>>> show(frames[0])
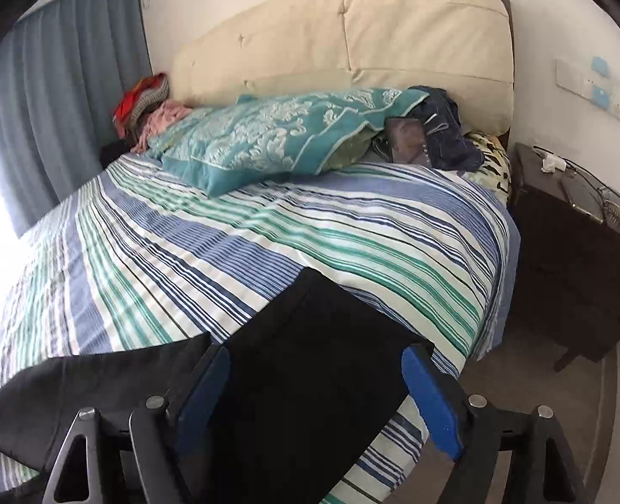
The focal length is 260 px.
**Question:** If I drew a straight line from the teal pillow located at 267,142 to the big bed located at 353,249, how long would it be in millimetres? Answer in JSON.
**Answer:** {"value_mm": 235}

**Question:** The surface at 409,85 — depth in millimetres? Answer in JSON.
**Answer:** {"value_mm": 520}

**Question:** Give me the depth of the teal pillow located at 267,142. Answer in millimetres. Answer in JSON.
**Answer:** {"value_mm": 385}

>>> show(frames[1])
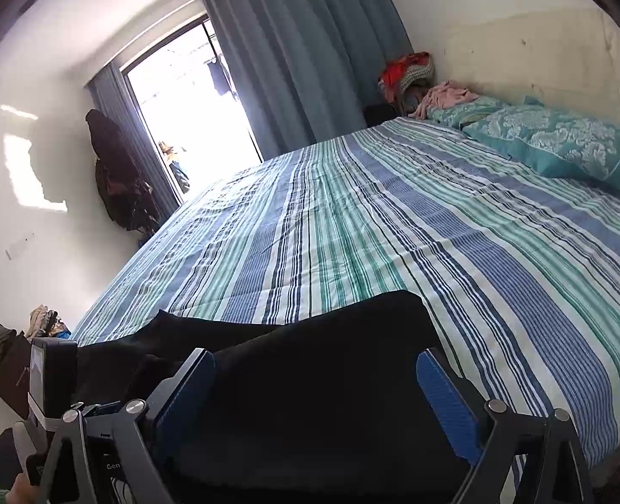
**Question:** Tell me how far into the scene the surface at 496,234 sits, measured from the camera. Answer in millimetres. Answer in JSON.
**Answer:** {"value_mm": 295}

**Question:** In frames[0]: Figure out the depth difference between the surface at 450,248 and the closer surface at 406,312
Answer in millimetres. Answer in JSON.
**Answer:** {"value_mm": 45}

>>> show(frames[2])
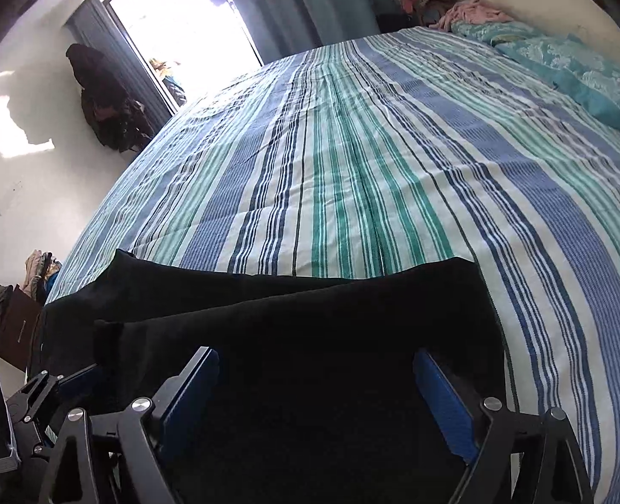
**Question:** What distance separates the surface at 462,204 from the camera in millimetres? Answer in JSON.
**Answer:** {"value_mm": 179}

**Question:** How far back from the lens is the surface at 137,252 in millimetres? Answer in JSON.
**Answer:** {"value_mm": 313}

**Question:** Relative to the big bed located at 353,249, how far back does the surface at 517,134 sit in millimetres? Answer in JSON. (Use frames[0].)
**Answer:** {"value_mm": 272}

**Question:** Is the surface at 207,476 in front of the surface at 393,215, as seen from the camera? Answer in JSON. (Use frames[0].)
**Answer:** {"value": true}

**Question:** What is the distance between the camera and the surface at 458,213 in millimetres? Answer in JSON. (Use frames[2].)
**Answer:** {"value_mm": 174}

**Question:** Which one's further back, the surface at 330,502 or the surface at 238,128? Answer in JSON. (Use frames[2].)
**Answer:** {"value": "surface at 238,128"}

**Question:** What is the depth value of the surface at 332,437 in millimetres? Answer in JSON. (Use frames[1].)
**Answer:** {"value_mm": 143}

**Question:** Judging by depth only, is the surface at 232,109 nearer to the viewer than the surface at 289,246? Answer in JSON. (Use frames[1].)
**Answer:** {"value": false}

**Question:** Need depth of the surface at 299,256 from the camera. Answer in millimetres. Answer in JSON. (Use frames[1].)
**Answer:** {"value_mm": 425}

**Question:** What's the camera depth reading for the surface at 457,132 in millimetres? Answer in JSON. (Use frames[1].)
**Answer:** {"value_mm": 790}

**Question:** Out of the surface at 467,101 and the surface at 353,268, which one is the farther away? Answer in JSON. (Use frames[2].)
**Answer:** {"value": "surface at 467,101"}

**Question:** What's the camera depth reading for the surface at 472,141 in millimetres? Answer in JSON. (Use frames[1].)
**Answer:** {"value_mm": 675}

